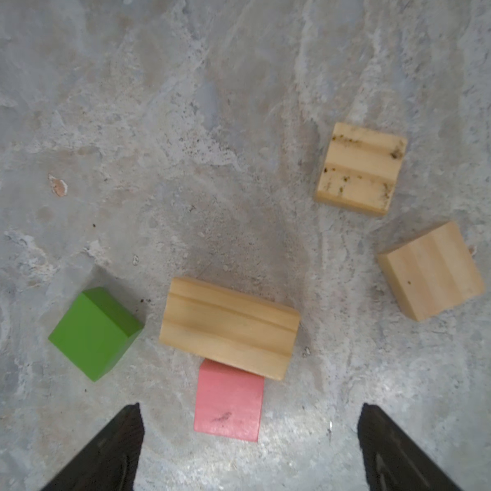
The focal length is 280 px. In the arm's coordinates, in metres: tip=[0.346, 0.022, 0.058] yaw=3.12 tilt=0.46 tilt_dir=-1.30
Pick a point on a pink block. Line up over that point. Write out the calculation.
Pink block: at (228, 400)
Where the gripper would land: (255, 380)
Offset right in the image ≈ -0.013 m
Offset up in the image ≈ -0.010 m
Image right, in the arm's axes = (cos(yaw), sin(yaw)) = (cos(3.12), sin(3.12)) = (-1.000, 0.022)
Image up, in the arm's axes = (-sin(yaw), cos(yaw)) = (-0.022, -1.000)
Move = offset right * image right + offset up * image up = -0.013 * (-1.000, 0.022) + (-0.010) * (-0.022, -1.000) = (0.013, 0.010) m
Goal = tip + move = (0.346, 0.022) + (0.013, 0.010) = (0.359, 0.032) m
Distance to move = sqrt(0.013^2 + 0.010^2) = 0.016 m
Lined up before moving (within 0.02 m)? 0.016 < 0.02, so yes
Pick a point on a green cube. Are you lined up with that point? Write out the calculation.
Green cube: at (94, 332)
Where the gripper would land: (255, 380)
Offset right in the image ≈ -0.075 m
Offset up in the image ≈ 0.018 m
Image right, in the arm's axes = (cos(yaw), sin(yaw)) = (cos(3.12), sin(3.12)) = (-1.000, 0.022)
Image up, in the arm's axes = (-sin(yaw), cos(yaw)) = (-0.022, -1.000)
Move = offset right * image right + offset up * image up = -0.075 * (-1.000, 0.022) + 0.018 * (-0.022, -1.000) = (0.075, -0.020) m
Goal = tip + move = (0.346, 0.022) + (0.075, -0.020) = (0.421, 0.002) m
Distance to move = sqrt(0.075^2 + (-0.020)^2) = 0.078 m
Lined up (within 0.02 m)? 0.078 >= 0.02, so no
